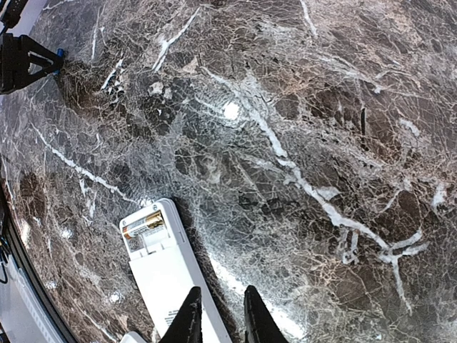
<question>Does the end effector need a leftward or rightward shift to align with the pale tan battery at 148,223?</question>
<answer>left</answer>
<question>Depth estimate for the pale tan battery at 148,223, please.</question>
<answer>17.4 cm</answer>
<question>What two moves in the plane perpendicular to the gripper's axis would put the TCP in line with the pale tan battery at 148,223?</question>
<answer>5.5 cm to the left and 2.2 cm down</answer>
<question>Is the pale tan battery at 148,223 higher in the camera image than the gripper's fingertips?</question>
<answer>yes</answer>
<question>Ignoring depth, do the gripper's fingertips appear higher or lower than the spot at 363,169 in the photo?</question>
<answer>lower</answer>
